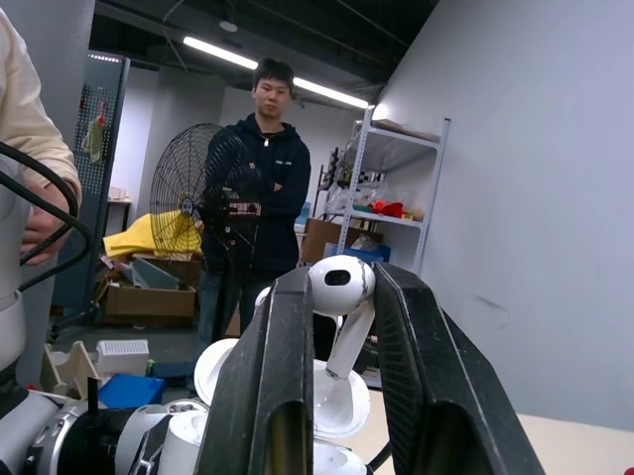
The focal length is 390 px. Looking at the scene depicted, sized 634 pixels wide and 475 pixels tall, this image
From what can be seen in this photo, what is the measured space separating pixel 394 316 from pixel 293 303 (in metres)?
0.020

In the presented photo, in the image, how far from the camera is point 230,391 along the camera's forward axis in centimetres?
6.1

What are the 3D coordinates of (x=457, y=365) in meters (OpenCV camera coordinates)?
(0.023, 0.021, 0.063)

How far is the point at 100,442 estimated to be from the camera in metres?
0.251

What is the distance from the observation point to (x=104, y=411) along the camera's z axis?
10.69 inches

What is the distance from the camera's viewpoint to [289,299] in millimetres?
76

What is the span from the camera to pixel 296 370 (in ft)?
0.202

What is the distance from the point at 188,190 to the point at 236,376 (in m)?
1.256

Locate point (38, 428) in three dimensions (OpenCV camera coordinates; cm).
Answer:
(-18.5, 12.7, 25.5)

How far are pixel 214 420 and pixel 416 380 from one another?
32 mm

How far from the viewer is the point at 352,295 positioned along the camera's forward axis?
0.313 feet

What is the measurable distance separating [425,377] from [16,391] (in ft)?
1.016

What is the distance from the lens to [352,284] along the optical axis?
3.77 inches

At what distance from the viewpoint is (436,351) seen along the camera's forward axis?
0.065 m

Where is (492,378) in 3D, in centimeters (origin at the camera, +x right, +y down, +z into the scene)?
(2.8, 2.2, 6.2)

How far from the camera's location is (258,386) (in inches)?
2.38

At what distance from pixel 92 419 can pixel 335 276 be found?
0.828 ft

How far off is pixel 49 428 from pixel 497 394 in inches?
11.84
